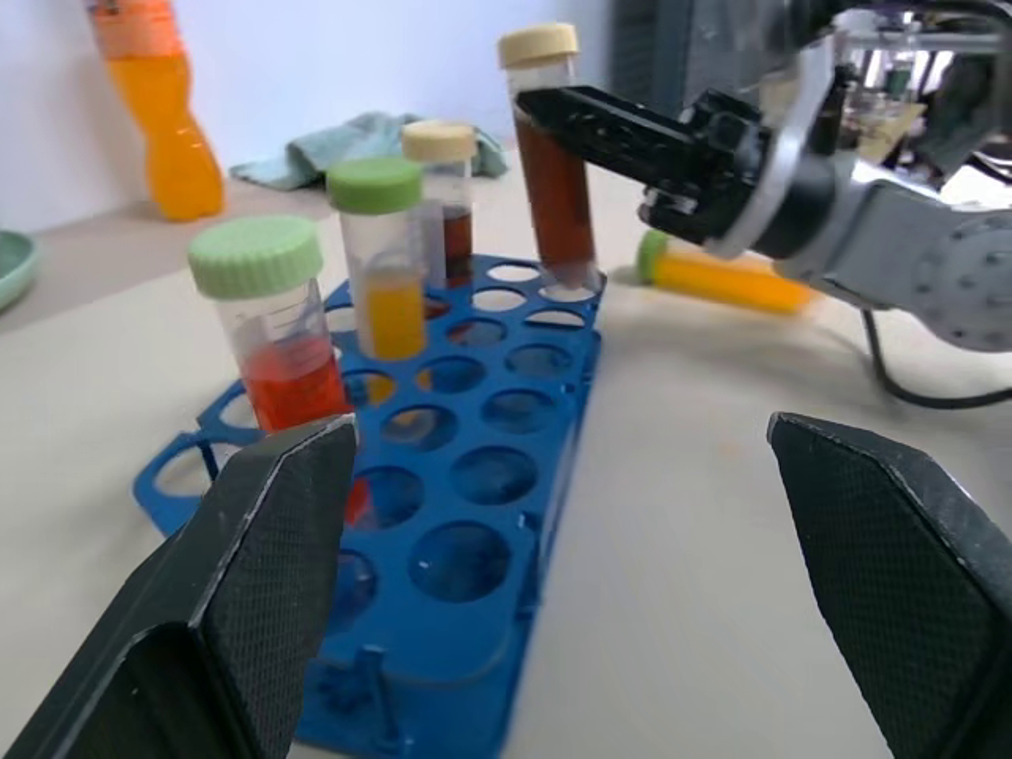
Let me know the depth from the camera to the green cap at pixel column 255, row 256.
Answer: Around 16.3 centimetres.
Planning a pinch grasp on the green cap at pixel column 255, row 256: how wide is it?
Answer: Around 3.4 centimetres.
